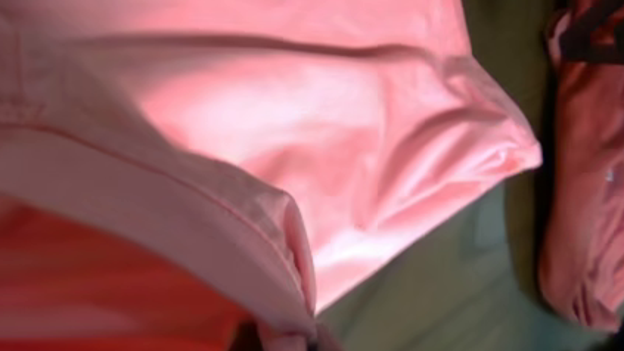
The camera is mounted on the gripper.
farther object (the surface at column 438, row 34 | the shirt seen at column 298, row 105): surface at column 438, row 34
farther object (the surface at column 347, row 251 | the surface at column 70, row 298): surface at column 347, row 251
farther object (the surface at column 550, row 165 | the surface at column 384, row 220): surface at column 550, row 165
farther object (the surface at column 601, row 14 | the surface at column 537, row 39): surface at column 537, row 39
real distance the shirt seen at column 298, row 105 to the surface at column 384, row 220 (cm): 7.8
